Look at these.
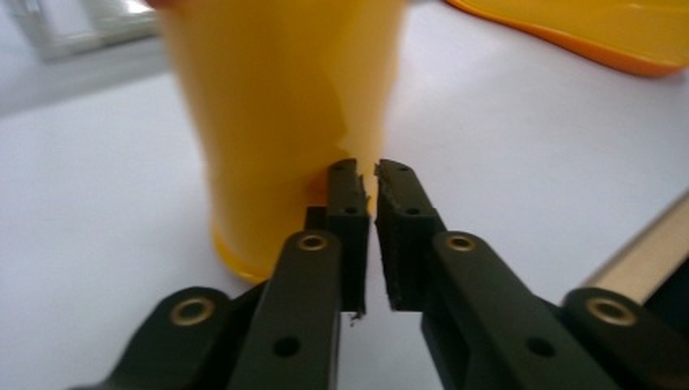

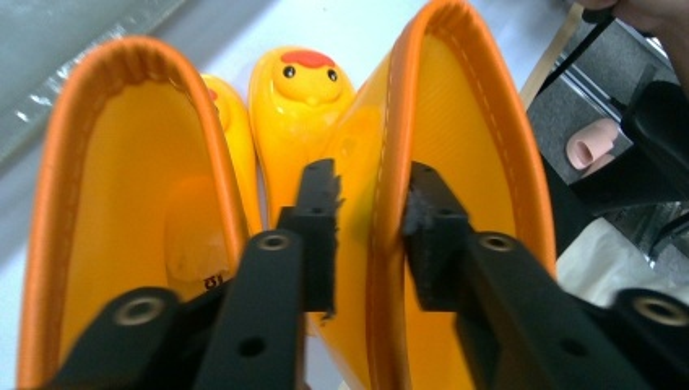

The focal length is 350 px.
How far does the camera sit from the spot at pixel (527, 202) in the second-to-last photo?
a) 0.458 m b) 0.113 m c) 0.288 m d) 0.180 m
d
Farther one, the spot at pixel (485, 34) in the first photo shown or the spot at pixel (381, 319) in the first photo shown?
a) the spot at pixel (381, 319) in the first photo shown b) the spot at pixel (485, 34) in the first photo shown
b
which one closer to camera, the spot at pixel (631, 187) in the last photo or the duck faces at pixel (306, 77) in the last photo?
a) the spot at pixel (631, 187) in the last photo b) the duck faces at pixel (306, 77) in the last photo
b
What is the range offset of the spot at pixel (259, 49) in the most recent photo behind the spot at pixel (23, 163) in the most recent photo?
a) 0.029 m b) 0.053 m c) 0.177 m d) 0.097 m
b
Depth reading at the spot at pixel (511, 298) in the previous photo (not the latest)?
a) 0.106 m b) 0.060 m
b
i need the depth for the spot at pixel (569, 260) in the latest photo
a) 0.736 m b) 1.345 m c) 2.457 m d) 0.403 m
d
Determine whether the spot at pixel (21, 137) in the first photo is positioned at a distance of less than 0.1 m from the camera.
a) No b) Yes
a
